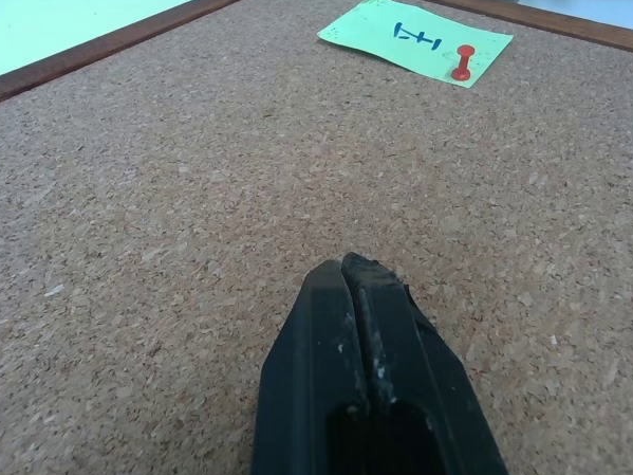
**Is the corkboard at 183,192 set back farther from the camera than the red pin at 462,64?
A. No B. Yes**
A.

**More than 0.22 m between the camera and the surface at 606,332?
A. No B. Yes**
A.

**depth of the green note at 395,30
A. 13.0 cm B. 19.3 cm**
B.

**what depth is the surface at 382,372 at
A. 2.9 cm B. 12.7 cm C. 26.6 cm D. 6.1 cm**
D.

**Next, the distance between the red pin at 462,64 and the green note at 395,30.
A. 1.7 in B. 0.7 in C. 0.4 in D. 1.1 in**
A.

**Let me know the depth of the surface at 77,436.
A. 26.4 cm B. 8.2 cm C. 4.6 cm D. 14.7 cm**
B.

